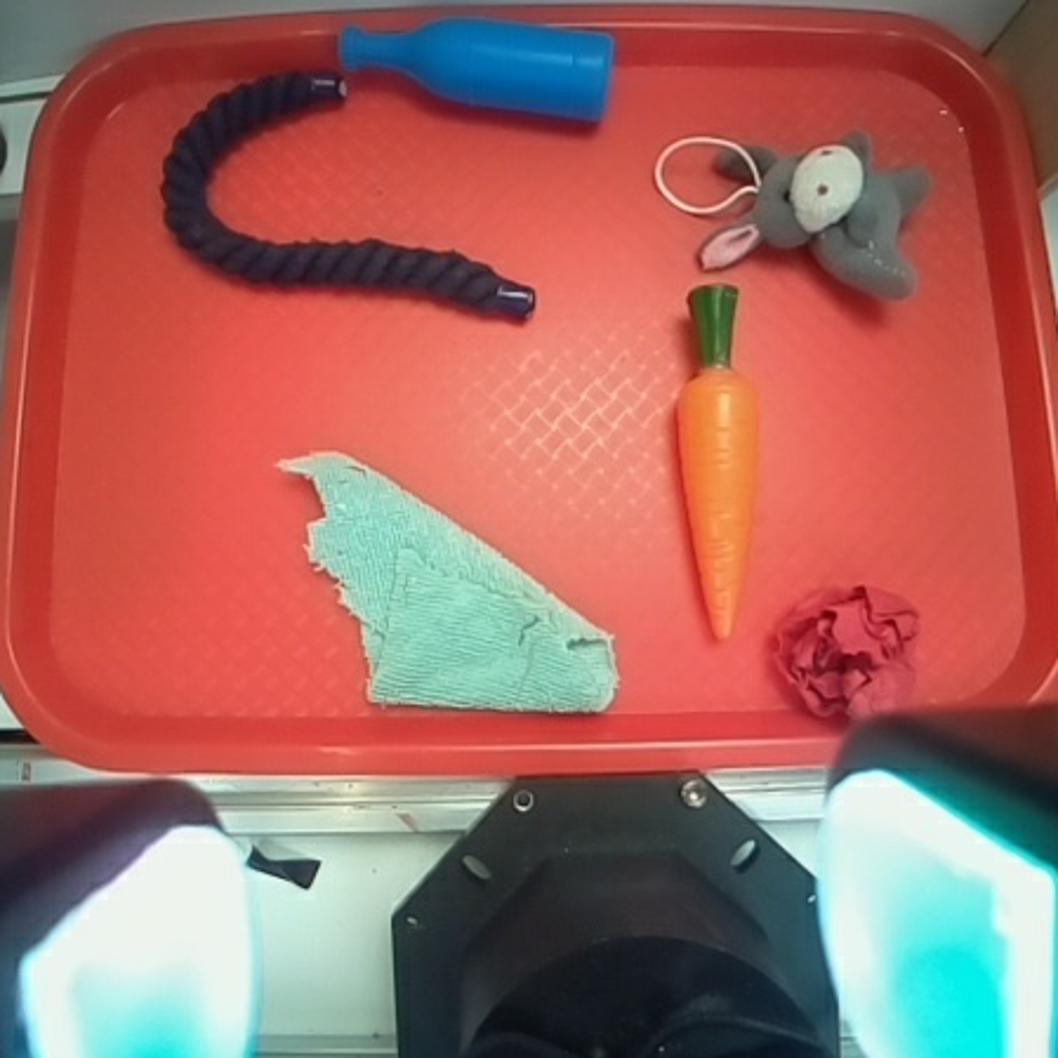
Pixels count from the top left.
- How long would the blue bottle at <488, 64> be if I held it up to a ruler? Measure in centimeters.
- close to 10.9 cm
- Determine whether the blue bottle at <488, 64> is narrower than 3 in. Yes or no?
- yes
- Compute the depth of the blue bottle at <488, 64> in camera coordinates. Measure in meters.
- Roughly 0.293 m from the viewpoint.
